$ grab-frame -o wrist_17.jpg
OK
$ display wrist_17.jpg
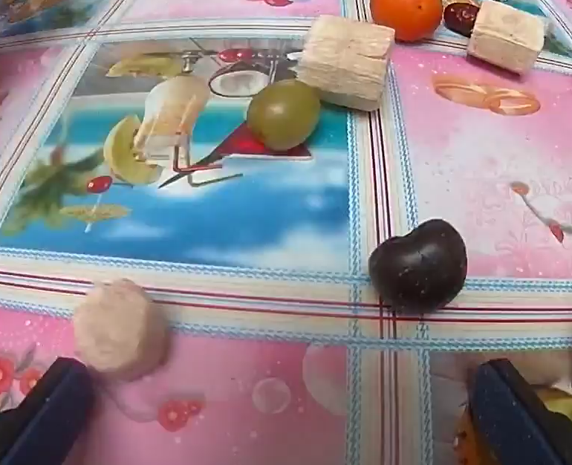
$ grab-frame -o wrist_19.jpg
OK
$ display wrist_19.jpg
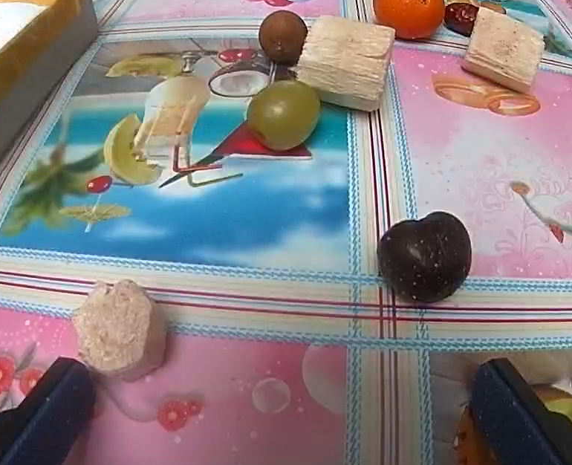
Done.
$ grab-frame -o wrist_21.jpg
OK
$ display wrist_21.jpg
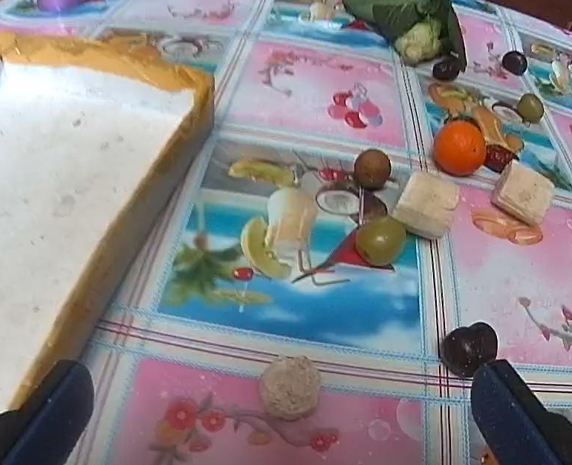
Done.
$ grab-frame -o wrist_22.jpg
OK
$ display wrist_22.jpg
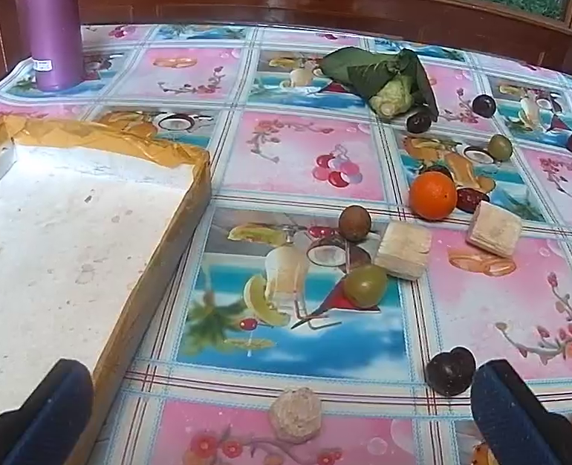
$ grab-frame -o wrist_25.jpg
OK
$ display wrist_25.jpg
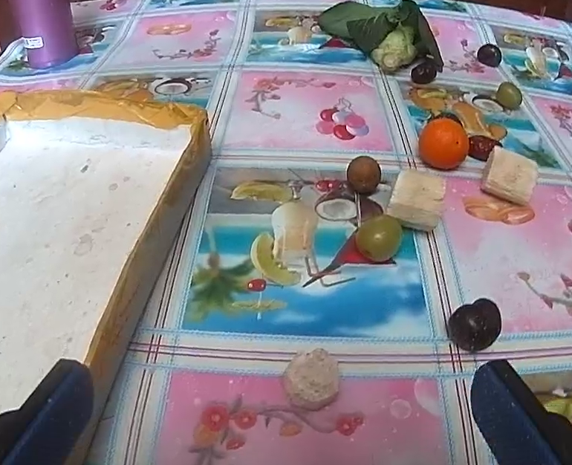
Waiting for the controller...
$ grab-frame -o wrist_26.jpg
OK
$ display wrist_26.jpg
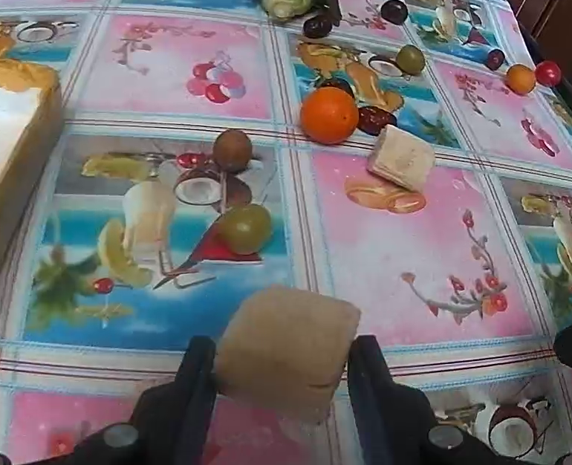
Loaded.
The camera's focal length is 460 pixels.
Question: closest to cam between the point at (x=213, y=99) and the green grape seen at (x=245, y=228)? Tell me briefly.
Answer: Going with the green grape seen at (x=245, y=228).

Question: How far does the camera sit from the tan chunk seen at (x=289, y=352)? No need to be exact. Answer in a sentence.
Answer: It's roughly 107 millimetres from the lens.

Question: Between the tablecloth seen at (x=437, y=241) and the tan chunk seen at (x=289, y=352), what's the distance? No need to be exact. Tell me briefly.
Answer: Straight line: 178 millimetres.

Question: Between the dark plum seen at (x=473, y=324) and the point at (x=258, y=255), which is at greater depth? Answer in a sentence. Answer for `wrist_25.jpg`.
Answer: My answer is the point at (x=258, y=255).

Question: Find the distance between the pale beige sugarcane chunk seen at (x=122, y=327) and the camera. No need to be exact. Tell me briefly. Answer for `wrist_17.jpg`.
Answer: Close to 103 millimetres.

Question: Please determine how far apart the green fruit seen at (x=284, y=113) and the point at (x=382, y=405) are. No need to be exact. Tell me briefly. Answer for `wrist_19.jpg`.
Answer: Close to 97 millimetres.

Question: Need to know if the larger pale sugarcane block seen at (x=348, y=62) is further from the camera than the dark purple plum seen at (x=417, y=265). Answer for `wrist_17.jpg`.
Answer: Yes

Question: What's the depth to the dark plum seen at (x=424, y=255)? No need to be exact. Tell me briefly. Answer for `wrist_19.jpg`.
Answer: Estimated at 115 millimetres.

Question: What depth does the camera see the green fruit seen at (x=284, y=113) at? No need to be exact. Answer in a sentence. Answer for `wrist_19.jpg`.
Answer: It's roughly 149 millimetres from the lens.

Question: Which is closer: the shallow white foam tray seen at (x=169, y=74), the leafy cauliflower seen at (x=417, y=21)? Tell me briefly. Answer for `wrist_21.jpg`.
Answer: The shallow white foam tray.

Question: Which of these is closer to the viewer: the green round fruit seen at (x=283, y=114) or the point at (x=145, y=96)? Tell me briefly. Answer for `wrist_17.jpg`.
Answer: Looks like the green round fruit seen at (x=283, y=114).

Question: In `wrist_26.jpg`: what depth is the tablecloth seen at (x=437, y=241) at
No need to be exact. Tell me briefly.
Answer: 259 millimetres or so.

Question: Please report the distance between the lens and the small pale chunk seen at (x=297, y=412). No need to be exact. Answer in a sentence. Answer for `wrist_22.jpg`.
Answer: It's roughly 192 millimetres from the lens.

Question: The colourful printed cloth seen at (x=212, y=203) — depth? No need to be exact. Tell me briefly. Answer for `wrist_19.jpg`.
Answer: Roughly 148 millimetres.

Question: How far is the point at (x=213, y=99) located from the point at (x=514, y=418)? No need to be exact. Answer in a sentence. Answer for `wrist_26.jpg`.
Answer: They're about 260 millimetres apart.

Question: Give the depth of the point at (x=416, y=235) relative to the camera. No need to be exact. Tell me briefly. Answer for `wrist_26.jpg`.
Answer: Maybe 257 millimetres.

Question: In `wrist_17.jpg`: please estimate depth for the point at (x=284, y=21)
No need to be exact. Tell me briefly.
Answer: 219 millimetres, roughly.

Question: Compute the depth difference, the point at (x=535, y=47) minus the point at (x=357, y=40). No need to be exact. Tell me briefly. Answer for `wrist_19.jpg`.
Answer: About 22 millimetres.

